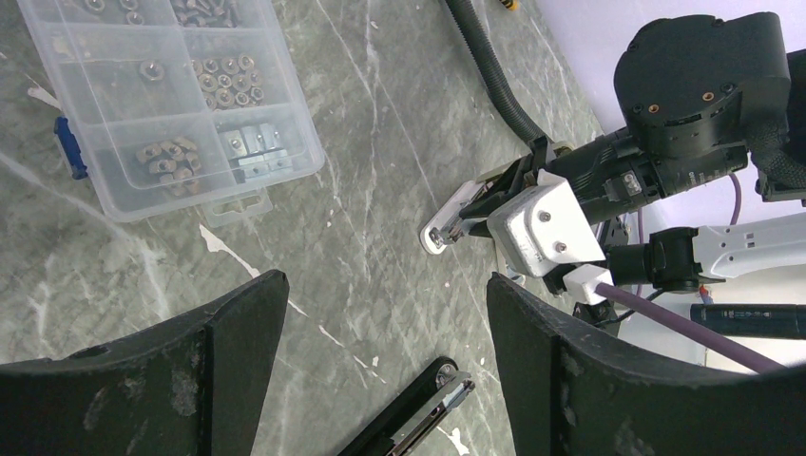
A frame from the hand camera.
What's the distance from the claw tips to the black corrugated hose at (522,123), in centimetres? A rough figure will do. Write numbers in words.
=> forty-three centimetres
